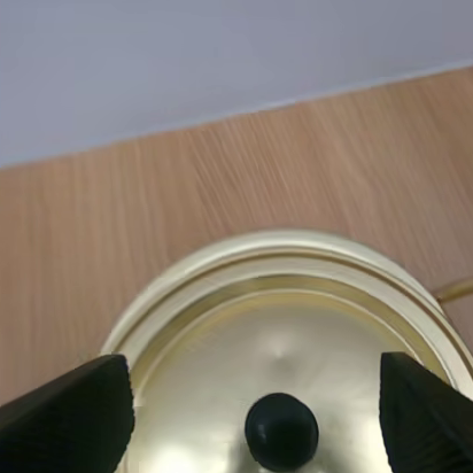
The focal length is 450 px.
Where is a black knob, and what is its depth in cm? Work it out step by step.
Pixel: (280, 431)
Edges: (281, 393), (281, 472)
Size in the image = 472 - 393 = 79 px
Actual size ~ 2.6 cm
Depth = focal length * actual size / size in the image = 450 * 2.6 / 79 = 14.8 cm
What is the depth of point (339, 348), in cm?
19.5
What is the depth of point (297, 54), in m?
0.293
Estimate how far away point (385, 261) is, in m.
0.208
